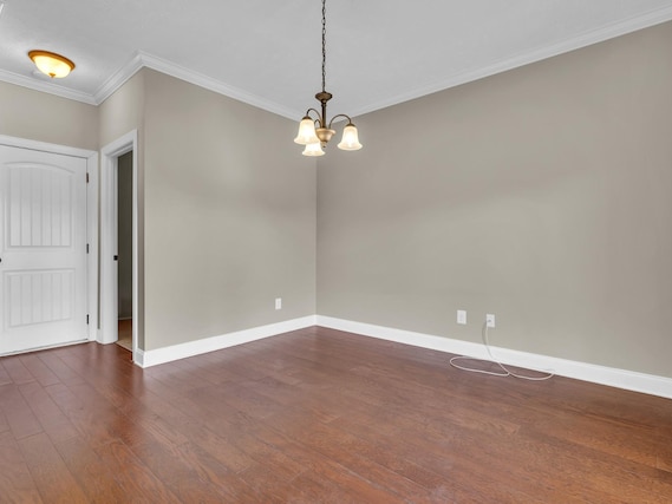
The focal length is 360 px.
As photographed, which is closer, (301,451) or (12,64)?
(301,451)

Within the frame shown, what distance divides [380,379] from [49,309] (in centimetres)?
343

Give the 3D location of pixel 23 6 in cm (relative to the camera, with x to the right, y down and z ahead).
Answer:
(-218, -171, 241)

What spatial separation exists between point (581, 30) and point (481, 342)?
2.67m

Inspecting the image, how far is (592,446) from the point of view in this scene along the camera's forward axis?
6.52ft

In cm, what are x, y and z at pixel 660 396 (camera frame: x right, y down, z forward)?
(228, 102, 263)

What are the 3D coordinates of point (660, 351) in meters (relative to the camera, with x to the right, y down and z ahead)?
(2.30, 0.70, 2.65)

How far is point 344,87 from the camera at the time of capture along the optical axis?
12.4ft

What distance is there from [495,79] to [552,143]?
2.68 ft

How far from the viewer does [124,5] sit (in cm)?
243

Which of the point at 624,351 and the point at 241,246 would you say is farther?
the point at 241,246

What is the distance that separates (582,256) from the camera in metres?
2.93

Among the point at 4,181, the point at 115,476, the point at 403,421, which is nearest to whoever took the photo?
the point at 115,476

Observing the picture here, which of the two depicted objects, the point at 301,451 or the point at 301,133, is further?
the point at 301,133

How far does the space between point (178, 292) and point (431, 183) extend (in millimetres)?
2734

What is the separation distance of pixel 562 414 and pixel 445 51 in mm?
2896

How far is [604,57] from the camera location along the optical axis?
2.85m

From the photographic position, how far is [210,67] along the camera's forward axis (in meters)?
3.30

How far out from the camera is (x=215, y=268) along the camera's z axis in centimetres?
364

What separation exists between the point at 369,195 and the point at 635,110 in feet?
7.90

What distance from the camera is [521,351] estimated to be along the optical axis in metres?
3.23

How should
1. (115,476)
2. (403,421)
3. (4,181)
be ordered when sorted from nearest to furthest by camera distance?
(115,476) < (403,421) < (4,181)

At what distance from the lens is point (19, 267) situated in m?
3.41
